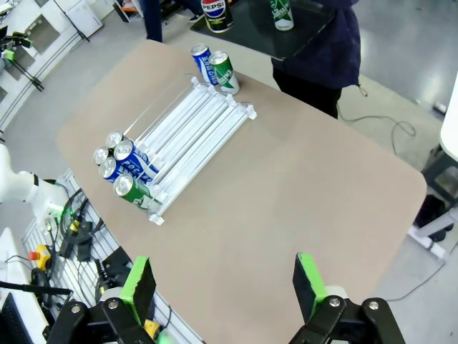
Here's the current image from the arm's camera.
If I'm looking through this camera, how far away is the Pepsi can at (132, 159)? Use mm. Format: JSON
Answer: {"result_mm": 573}
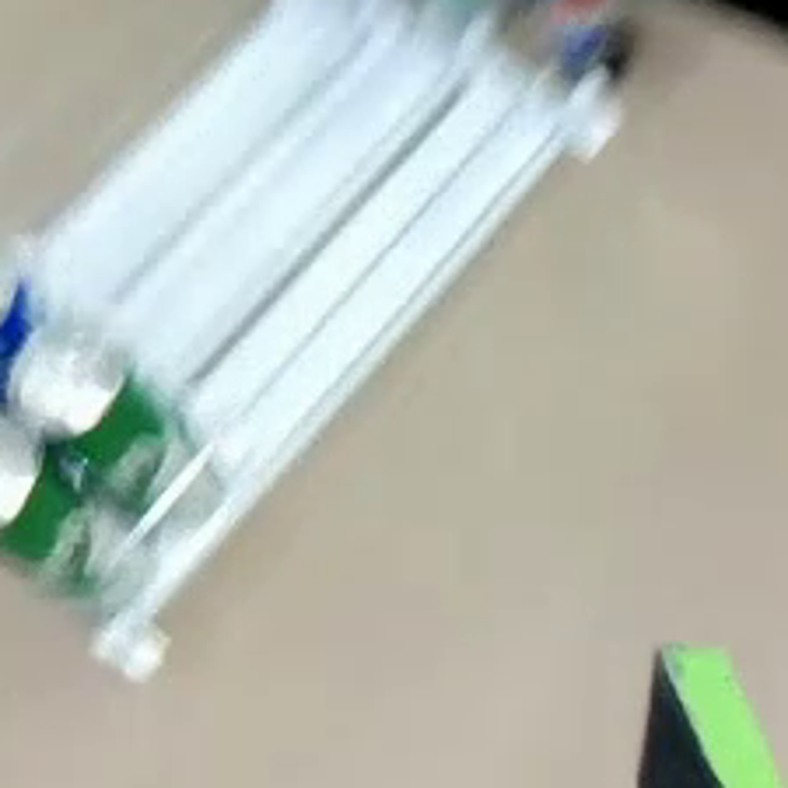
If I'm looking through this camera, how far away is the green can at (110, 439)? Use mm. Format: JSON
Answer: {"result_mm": 514}
